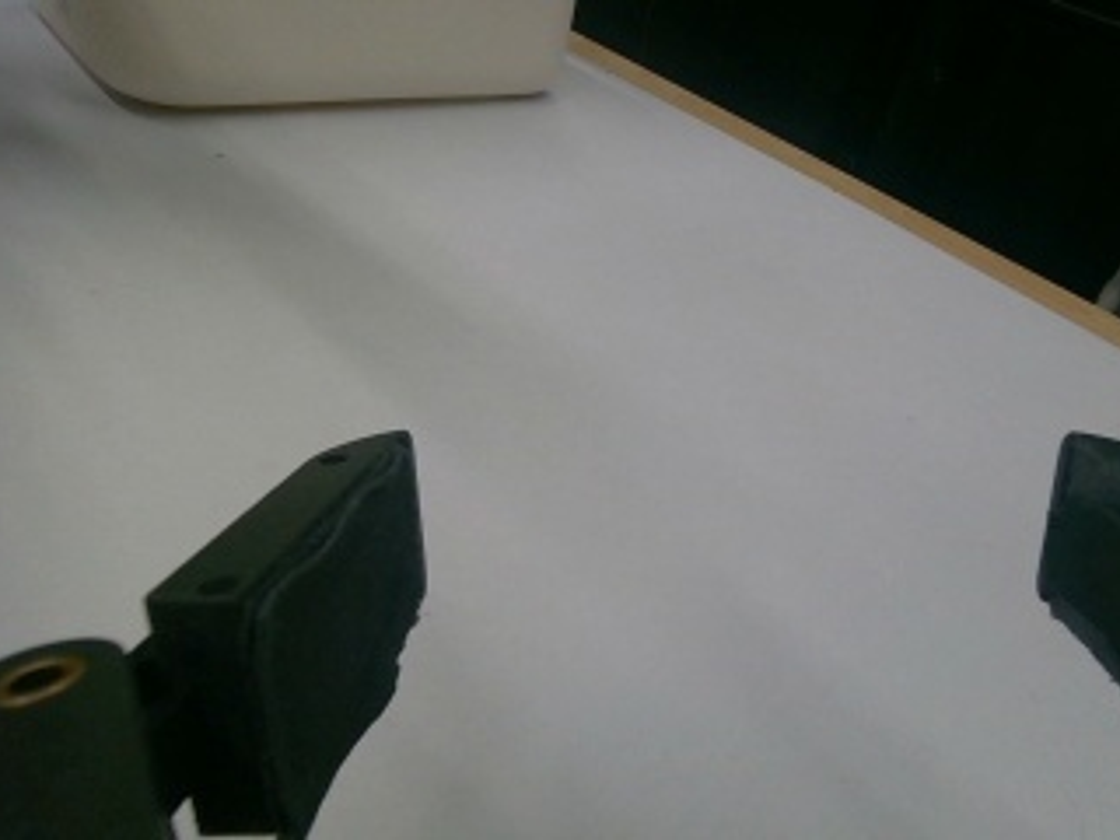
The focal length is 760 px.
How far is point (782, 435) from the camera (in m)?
0.255
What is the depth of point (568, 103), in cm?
46.7
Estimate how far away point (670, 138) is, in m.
0.459
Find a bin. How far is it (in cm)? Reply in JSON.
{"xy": [313, 47], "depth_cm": 34.8}
